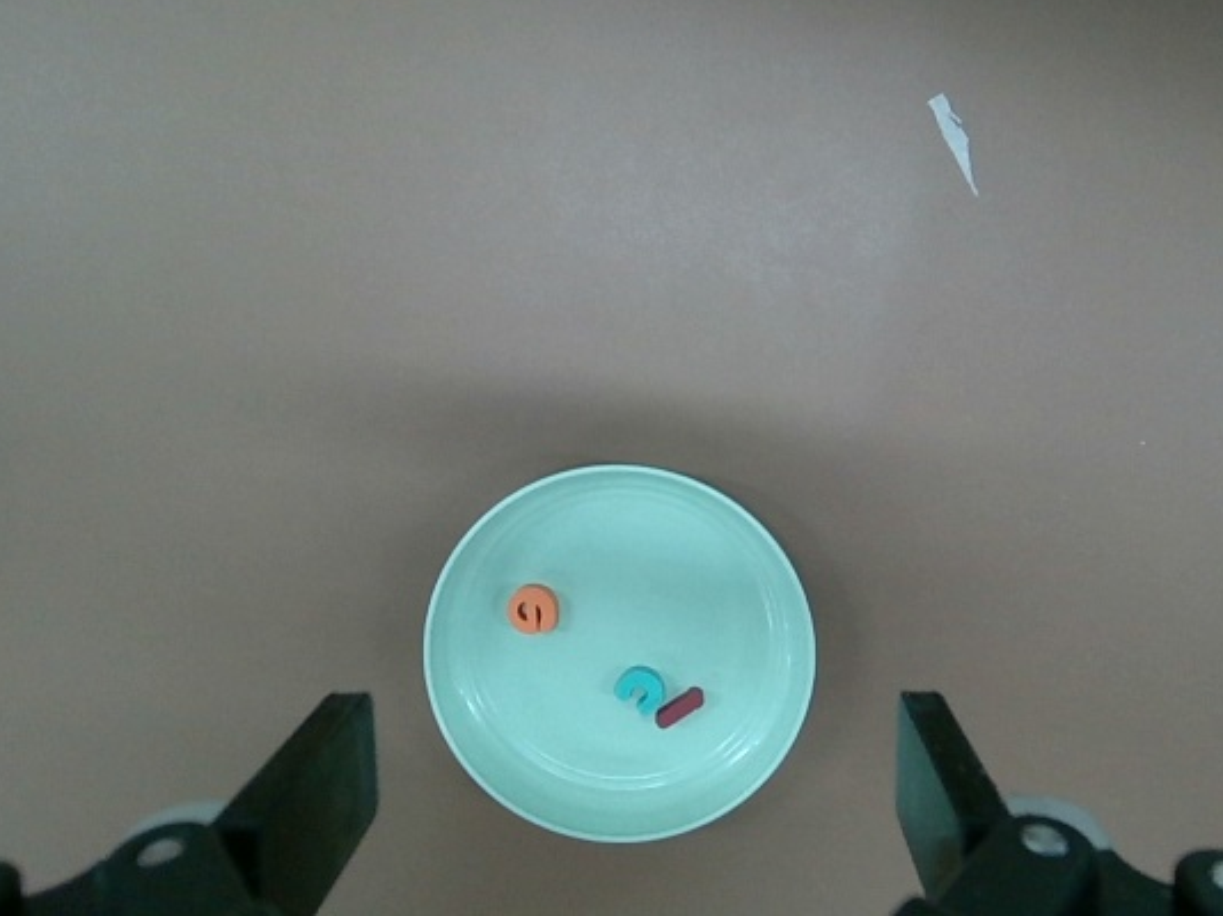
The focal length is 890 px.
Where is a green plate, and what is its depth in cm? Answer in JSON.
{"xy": [669, 582], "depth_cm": 46.3}
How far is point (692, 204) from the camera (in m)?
0.455
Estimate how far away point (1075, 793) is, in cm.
48.1
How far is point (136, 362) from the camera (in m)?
0.459
